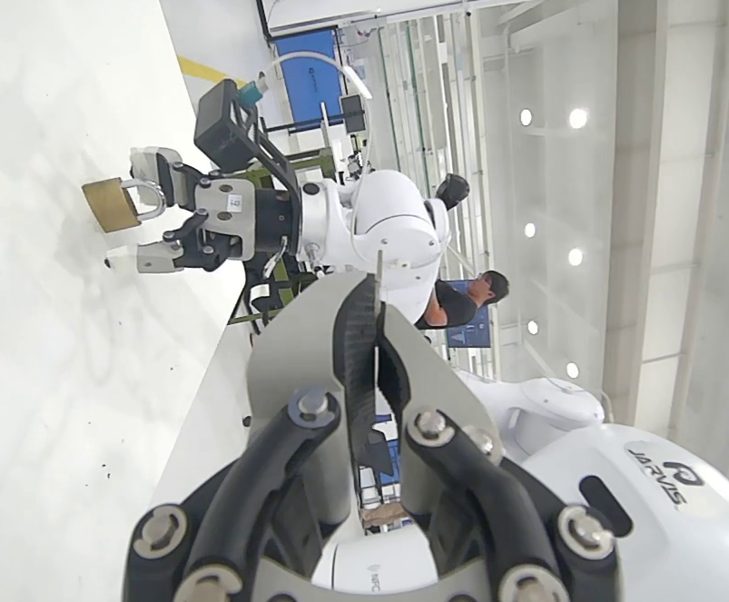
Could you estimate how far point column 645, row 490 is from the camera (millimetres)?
358
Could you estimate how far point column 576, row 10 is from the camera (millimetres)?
3900
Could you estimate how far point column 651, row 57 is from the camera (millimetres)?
3281
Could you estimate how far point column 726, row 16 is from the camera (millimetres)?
2681
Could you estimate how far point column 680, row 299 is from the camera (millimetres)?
3588
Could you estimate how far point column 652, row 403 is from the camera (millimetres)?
4079
